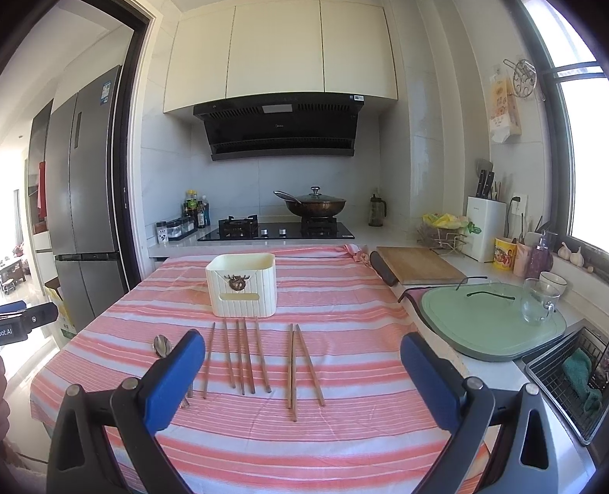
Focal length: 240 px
[INFO] true distance the spot at pixel [273, 227] to the spot at pixel [211, 136]: 0.69 metres
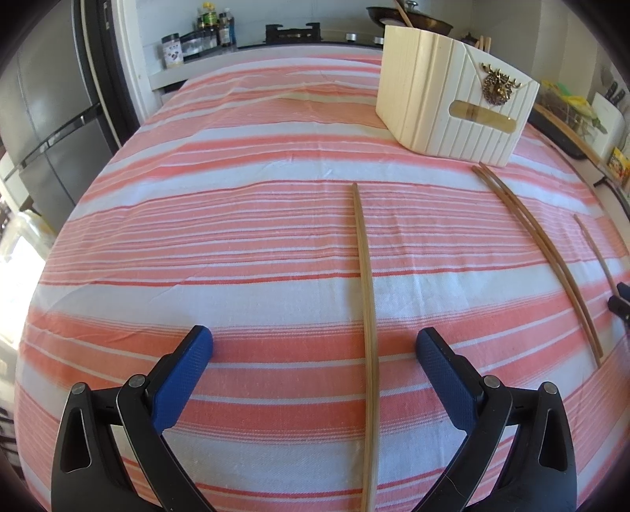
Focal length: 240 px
[INFO] true distance the spot at pixel [322, 52] to the spot at pixel [317, 234]: 0.56 metres
